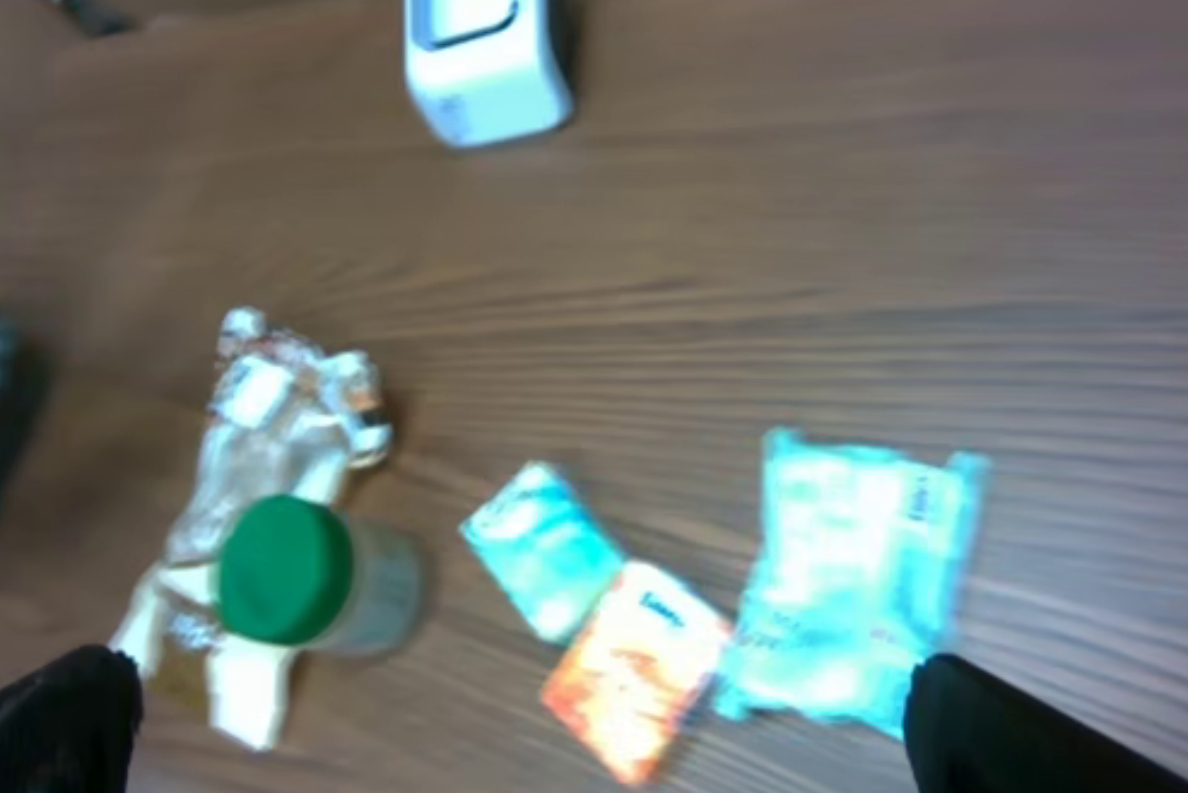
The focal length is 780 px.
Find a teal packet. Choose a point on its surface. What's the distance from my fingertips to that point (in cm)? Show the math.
Where the fingertips would meet: pixel (533, 691), depth ≈ 9.5 cm
Teal packet: pixel (871, 514), depth ≈ 30.1 cm
Ahead = object depth − fingertip depth = 30.1 − 9.5 = 20.6 cm
Right of the fingertips ≈ 13.0 cm
Down from the fingertips ≈ 0.8 cm
Total distance = √(ahead² + right² + down²) = √(20.6² + 13.0² + 0.8²) = 24.4 cm
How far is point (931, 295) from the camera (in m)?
0.344
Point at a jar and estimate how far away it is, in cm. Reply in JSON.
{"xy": [319, 567], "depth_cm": 33.5}
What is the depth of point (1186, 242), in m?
0.307
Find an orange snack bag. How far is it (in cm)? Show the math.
Position in the image: (625, 685)
Edges: (588, 744), (690, 592)
Apparent size = √((690 − 588)² + (744 − 592)²) = 183 px
Physical size ≈ 7.3 cm
Distance = focal length × physical size / apparent size = 780 × 7.3 / 183 = 31.1 cm
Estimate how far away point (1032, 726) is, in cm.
7.5
